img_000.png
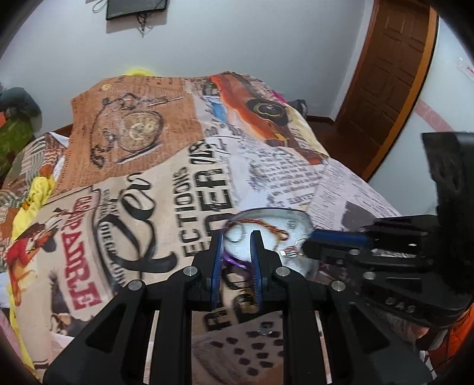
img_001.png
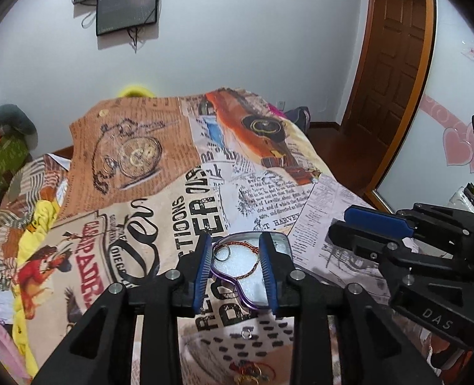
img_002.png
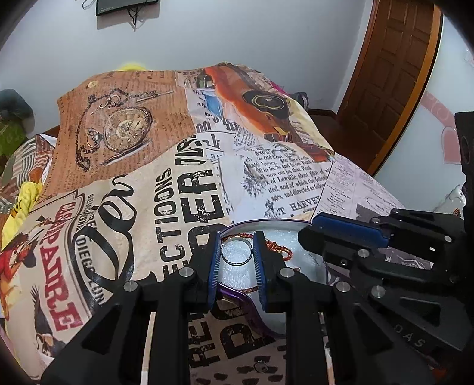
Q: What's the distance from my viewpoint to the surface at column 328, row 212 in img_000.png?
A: 234 millimeters
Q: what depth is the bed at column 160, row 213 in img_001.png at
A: 301 millimeters
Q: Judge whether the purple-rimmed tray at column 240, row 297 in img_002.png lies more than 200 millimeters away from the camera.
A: nope
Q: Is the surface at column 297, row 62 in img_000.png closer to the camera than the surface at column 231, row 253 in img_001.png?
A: nope
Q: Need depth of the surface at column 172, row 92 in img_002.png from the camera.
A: 422 millimeters
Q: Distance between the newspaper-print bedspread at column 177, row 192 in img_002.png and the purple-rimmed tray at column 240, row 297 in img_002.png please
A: 122 millimeters
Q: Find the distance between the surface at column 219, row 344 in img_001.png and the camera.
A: 151 millimeters
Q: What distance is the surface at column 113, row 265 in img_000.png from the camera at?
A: 156 millimeters
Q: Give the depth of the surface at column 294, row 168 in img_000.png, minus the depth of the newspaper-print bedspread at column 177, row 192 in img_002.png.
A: 97 millimeters
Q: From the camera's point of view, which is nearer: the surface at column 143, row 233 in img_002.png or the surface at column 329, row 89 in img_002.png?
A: the surface at column 143, row 233 in img_002.png
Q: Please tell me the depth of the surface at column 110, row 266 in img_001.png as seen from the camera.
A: 209 millimeters
